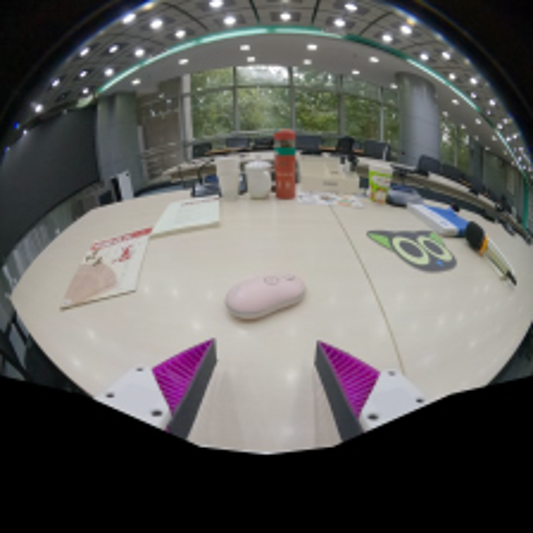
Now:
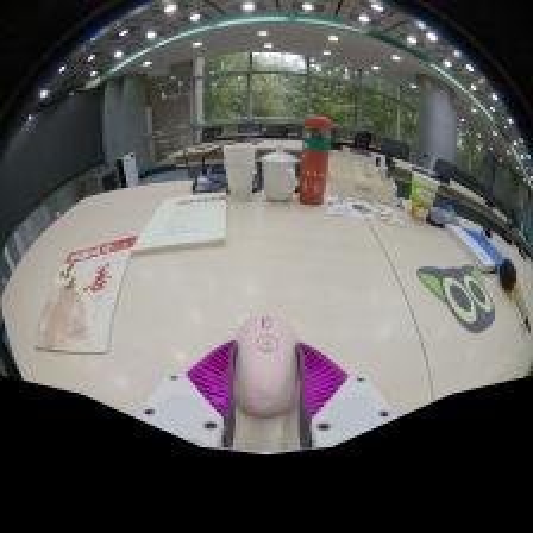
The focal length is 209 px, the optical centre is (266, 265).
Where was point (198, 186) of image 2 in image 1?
[196, 192]
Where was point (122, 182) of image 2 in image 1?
[118, 199]
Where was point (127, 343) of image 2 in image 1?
[151, 283]
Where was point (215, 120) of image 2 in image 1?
[204, 136]
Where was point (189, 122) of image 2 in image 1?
[179, 139]
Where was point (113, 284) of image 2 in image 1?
[137, 255]
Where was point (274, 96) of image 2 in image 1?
[261, 108]
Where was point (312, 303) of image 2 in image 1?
[279, 251]
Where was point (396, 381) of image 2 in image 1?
[341, 292]
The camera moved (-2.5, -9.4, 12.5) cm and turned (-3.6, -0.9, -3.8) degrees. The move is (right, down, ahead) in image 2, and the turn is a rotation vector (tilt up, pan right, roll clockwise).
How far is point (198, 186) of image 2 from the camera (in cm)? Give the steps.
Same point in image 1: (196, 192)
Lens distortion: too large to triangulate
Depth ~ 55.0 cm
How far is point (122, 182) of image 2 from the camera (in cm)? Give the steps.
Same point in image 1: (118, 199)
Lens distortion: too large to triangulate
Depth ~ 316.7 cm
